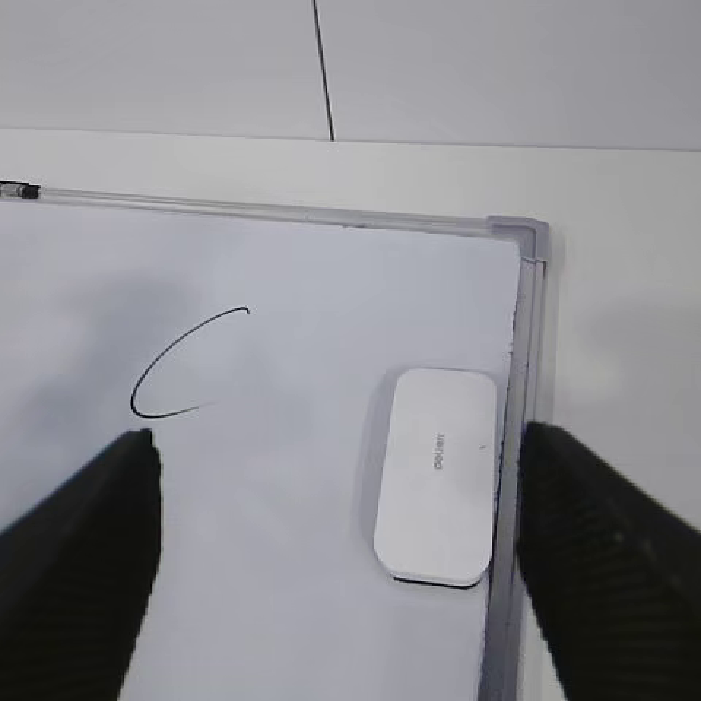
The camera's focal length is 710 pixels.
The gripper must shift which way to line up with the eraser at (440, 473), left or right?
The answer is right.
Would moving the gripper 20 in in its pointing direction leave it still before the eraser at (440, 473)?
no
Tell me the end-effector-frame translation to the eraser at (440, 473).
Shift 2.5 in to the right, 7.0 in down and 9.4 in forward.
